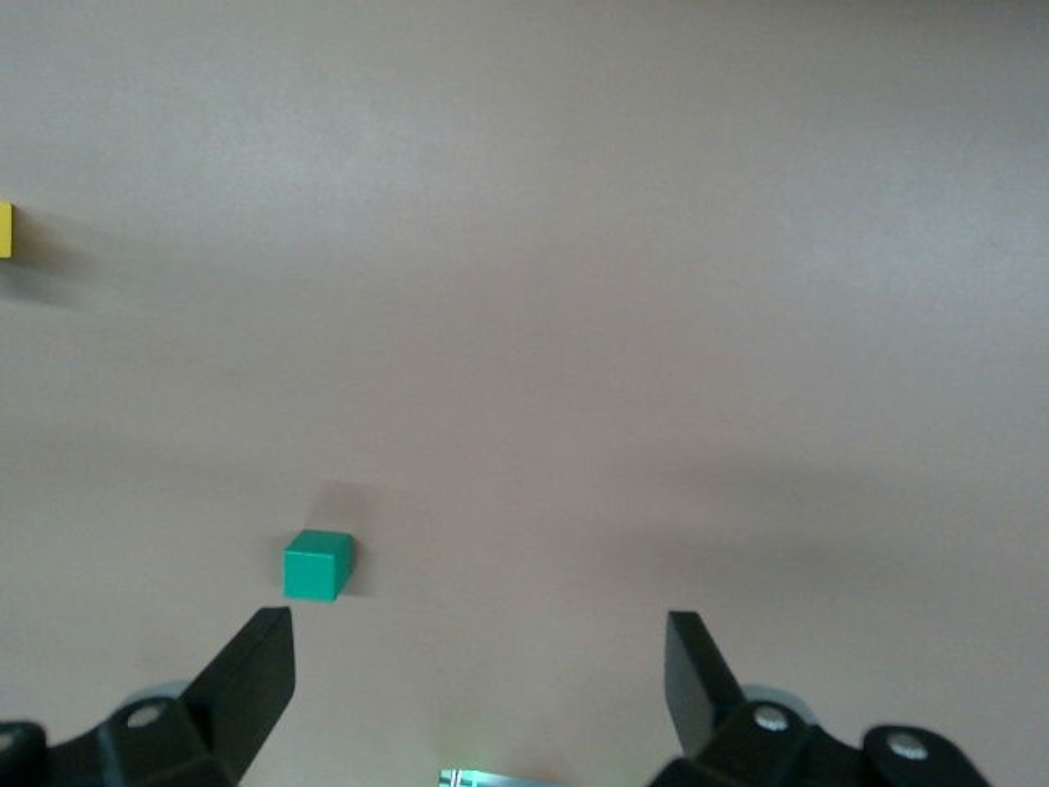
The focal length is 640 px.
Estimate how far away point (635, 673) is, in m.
0.65
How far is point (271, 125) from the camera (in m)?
0.56
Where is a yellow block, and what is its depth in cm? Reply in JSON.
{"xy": [5, 205], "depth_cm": 56.8}
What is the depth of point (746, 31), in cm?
53.2
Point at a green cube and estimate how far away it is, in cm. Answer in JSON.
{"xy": [318, 558], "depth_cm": 58.4}
